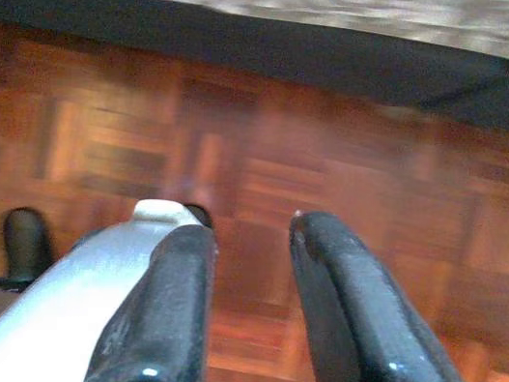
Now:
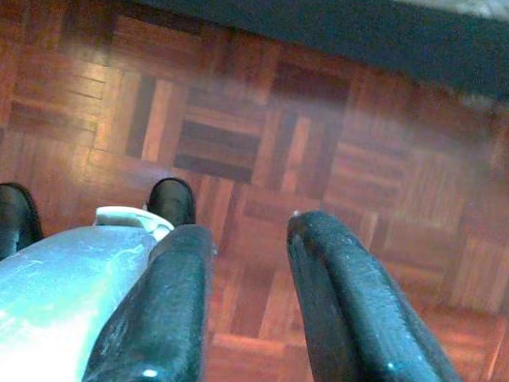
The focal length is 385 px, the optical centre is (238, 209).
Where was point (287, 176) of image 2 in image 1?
[197, 197]
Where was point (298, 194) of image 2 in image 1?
[209, 215]
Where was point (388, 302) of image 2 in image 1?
on the gripper
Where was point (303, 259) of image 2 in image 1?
on the gripper
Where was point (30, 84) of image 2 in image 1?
out of view
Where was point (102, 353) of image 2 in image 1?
on the gripper
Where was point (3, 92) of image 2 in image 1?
out of view
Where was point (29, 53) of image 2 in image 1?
out of view
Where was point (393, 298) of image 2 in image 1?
on the gripper
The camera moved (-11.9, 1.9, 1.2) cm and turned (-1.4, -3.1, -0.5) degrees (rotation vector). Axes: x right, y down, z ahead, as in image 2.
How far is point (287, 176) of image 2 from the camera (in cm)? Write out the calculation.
Same point in image 1: (197, 197)
Lens distortion: small
Corrected for the turn = (197, 197) rotated by (1.4, 3.1, 0.5) degrees = (218, 187)
Shift in x = 218 - 287 = -69 px
Pixels from centre = 218 - 238 = -20 px
Depth = (focal length * move right - pixels from centre * move ahead) / shift = (385 * (-11.9) - (-20) * 1.2) / (-69) = (-4581.5 - (-24)) / (-69) = -4557.5 / (-69) = 66.1 cm
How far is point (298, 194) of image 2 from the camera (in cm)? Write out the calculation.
Same point in image 1: (209, 215)
Lens distortion: small
Corrected for the turn = (209, 215) rotated by (1.4, 3.1, 0.5) degrees = (230, 205)
Shift in x = 230 - 298 = -68 px
Pixels from centre = 230 - 238 = -8 px
Depth = (focal length * move right - pixels from centre * move ahead) / shift = (385 * (-11.9) - (-8) * 1.2) / (-68) = (-4581.5 - (-9.6)) / (-68) = -4571.9 / (-68) = 67.2 cm
